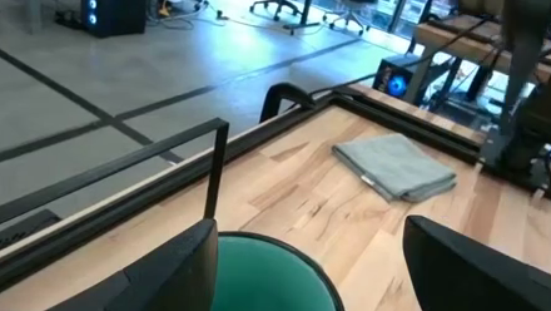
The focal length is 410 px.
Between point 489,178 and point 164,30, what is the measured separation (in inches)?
138.18

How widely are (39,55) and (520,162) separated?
116.74 inches

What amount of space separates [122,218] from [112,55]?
2.862m

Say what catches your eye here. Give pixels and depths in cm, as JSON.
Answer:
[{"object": "teal mug", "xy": [268, 310], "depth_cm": 27.7}]

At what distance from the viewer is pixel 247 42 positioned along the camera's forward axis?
3947 millimetres

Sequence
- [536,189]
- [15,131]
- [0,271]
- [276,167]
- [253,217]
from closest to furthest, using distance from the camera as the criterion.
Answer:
[0,271]
[253,217]
[276,167]
[536,189]
[15,131]

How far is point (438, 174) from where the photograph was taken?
66.7 centimetres

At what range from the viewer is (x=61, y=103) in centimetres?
230.1

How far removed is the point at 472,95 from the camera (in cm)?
338.4

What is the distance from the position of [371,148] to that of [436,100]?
8.349 ft

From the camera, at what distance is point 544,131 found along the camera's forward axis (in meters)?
0.675

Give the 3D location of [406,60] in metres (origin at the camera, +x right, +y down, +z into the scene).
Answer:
(0.886, -0.639, 2.767)

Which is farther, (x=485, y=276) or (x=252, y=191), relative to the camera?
(x=252, y=191)

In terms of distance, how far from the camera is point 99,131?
84.61 inches

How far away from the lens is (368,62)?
4242mm

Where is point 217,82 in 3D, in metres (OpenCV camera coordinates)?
(-0.429, -0.538, 3.002)

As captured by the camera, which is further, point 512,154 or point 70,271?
point 512,154

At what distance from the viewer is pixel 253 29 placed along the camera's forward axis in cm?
431.6
